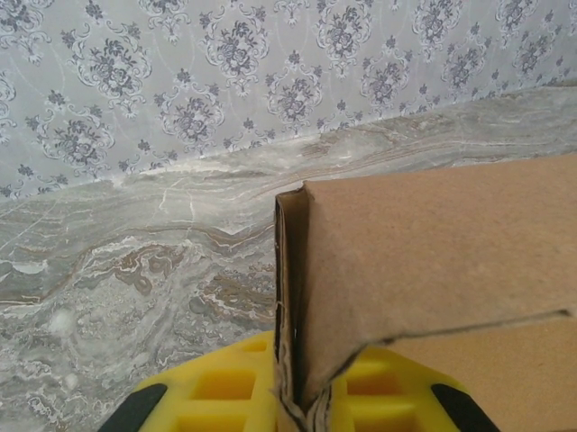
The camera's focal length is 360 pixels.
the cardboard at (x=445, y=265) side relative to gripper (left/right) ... right
